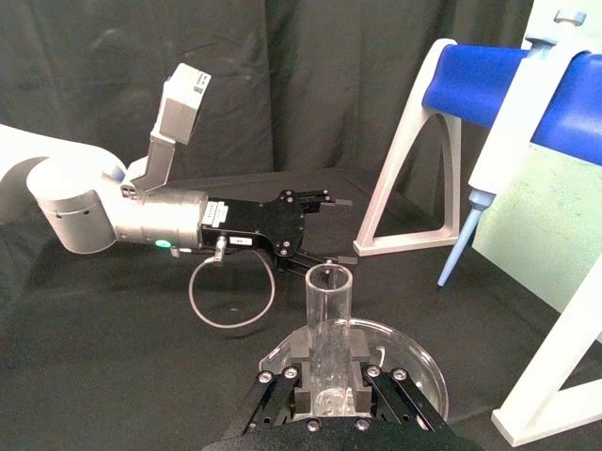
From this vantage point, how far off is the spot at pixel [80, 428]?
288 mm

The spot at pixel [57, 233] — depth?
344 mm

hey which is further back, the spot at pixel [18, 359] or the spot at pixel [239, 38]
the spot at pixel [239, 38]

I'm trying to figure out how much farther back the spot at pixel [199, 38] is than the spot at pixel [390, 396]. Any idea?
516 mm

